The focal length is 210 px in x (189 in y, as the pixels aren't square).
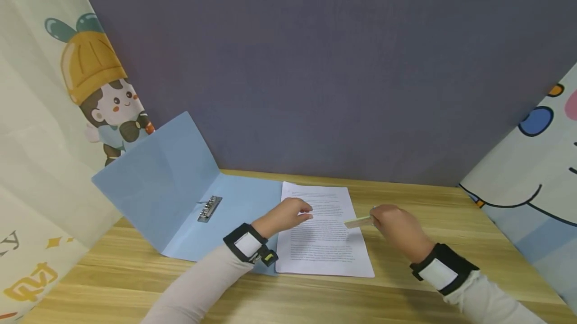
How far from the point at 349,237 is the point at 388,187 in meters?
0.26

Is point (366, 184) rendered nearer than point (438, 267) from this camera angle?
No

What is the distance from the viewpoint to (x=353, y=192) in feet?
2.16

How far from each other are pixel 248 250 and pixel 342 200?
0.37m

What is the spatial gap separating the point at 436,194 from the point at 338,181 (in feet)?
1.00

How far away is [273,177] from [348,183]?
0.25 m

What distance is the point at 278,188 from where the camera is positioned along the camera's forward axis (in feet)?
2.14

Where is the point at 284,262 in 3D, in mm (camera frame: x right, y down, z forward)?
(-4, 243, 457)

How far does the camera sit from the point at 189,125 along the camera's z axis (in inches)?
22.11

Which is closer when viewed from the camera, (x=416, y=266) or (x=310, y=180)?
(x=416, y=266)

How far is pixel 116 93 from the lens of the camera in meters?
0.51

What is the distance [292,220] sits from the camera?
0.41 metres

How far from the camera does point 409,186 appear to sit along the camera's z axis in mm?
695

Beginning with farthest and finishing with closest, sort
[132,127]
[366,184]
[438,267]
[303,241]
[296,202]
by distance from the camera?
[366,184] > [132,127] > [303,241] > [296,202] > [438,267]

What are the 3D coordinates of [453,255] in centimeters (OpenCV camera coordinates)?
(24.9, 15.6, 31.4)

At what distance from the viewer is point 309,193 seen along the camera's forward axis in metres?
0.65

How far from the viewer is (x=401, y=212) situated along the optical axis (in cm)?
37.0

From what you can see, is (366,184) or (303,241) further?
(366,184)

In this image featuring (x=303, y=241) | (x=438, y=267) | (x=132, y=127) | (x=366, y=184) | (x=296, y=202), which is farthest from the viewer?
(x=366, y=184)

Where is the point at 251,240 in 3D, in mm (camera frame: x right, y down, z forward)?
(-59, 149, 357)

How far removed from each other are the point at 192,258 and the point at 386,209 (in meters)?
0.42

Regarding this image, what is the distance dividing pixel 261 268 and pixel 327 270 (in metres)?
0.14

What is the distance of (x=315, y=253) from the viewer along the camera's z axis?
479 millimetres
